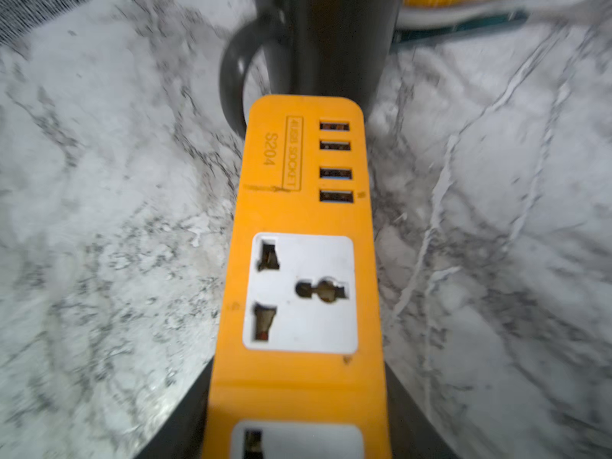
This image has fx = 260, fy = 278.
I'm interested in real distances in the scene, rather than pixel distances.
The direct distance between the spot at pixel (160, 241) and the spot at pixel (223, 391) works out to 13 centimeters.
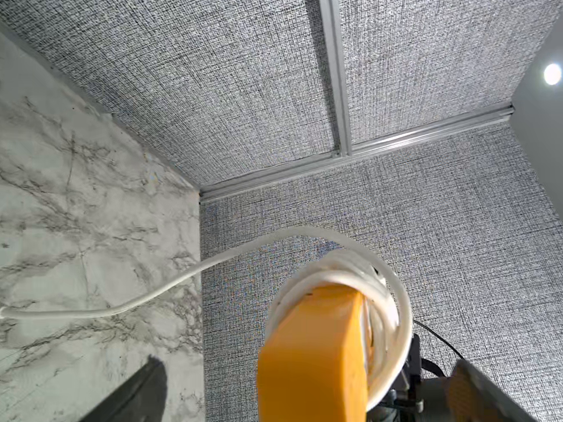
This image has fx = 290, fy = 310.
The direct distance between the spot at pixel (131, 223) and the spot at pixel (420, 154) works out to 75 centimeters.
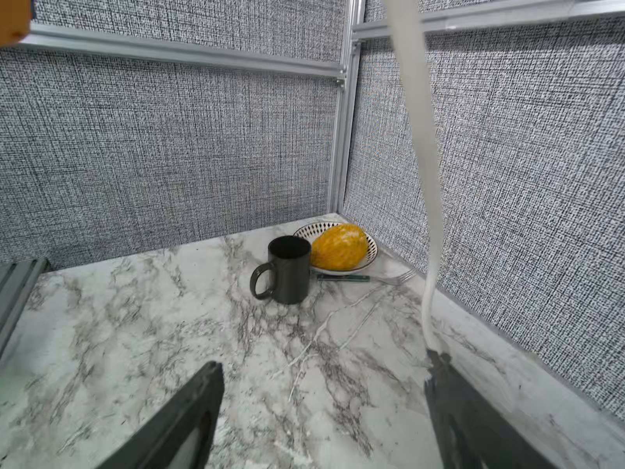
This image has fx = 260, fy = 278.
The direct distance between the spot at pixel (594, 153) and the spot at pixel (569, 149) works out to 3 centimeters.
